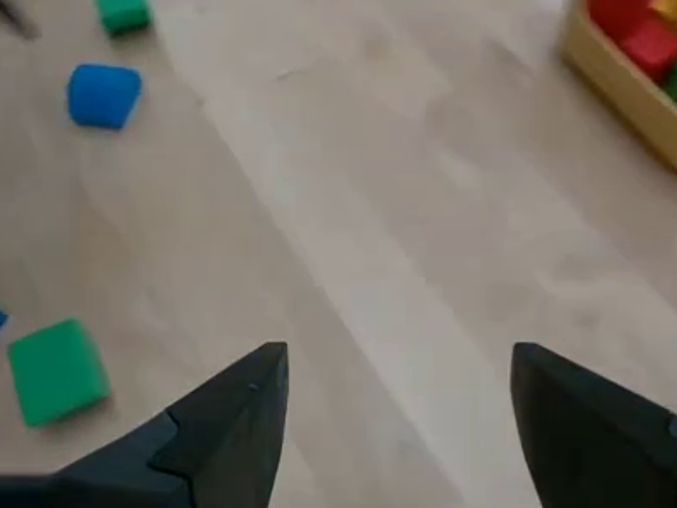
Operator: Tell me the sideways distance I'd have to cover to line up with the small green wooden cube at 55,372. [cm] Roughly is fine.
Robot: left: 13 cm
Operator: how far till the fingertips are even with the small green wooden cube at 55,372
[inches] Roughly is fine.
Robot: 4 in
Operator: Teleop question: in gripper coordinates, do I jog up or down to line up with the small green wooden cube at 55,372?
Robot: down
